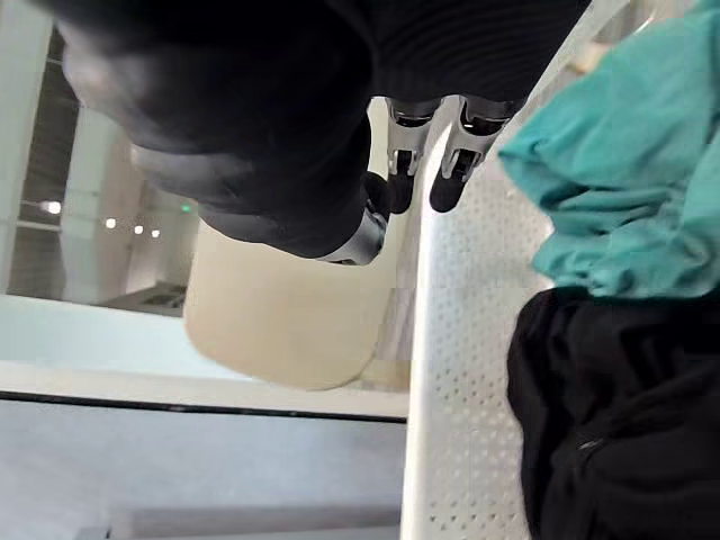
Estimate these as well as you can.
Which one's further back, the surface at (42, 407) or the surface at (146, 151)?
the surface at (42, 407)
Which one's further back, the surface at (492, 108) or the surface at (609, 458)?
the surface at (609, 458)
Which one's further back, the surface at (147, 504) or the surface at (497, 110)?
the surface at (147, 504)
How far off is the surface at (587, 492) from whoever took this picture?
6.2 inches
